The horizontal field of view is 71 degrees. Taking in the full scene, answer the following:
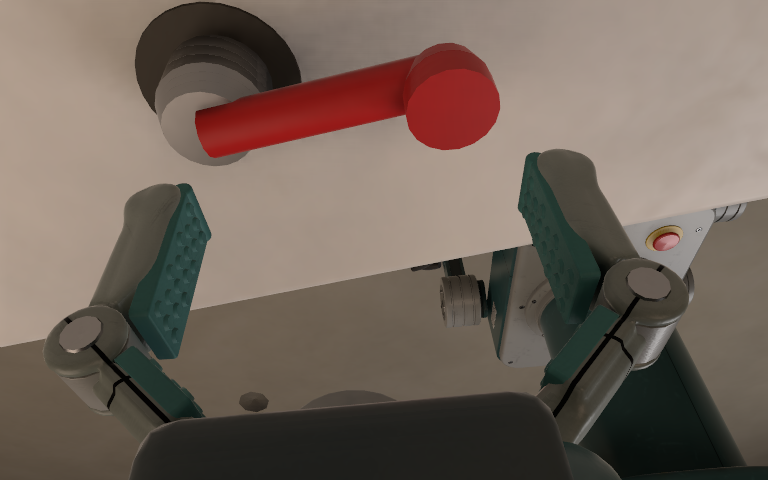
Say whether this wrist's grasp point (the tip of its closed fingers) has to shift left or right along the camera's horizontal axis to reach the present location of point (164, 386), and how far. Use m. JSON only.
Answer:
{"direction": "left", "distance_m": 0.028}

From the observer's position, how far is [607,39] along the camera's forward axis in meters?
0.188

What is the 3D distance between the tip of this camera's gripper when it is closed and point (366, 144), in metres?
0.098

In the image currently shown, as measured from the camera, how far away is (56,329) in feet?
0.290

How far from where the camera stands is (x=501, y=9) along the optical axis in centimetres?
17.8

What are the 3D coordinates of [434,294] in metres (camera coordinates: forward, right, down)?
(1.535, 0.143, 0.154)

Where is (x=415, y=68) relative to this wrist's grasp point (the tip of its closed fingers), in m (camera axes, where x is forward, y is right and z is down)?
(0.029, 0.014, -0.036)

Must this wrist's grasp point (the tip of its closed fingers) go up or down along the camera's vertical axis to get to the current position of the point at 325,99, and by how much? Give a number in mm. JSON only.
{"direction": "up", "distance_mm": 30}

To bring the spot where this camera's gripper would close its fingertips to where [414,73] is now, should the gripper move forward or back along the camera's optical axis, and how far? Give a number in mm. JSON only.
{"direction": "forward", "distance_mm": 28}

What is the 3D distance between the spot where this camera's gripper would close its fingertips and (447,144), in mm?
47

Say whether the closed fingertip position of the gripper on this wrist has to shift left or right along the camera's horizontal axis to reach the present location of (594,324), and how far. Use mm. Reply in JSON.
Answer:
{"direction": "right", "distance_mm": 38}

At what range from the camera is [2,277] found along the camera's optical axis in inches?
10.07

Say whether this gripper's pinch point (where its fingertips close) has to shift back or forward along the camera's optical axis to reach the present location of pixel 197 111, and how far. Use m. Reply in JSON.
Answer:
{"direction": "forward", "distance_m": 0.044}

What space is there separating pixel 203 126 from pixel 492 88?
8.5cm

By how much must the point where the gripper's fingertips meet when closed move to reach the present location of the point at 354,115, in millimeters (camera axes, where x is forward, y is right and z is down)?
(40, -4, -26)

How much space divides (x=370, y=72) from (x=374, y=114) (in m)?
0.012

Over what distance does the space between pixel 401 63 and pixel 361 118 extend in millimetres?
19

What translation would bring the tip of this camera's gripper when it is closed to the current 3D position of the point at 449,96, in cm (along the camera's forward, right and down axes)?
(2.6, 2.3, -2.8)

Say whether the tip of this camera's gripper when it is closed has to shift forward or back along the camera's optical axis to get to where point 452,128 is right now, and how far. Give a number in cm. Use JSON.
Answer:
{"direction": "forward", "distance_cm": 3.3}

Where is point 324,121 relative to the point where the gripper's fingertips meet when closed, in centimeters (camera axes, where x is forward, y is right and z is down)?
(4.0, -1.3, -2.4)
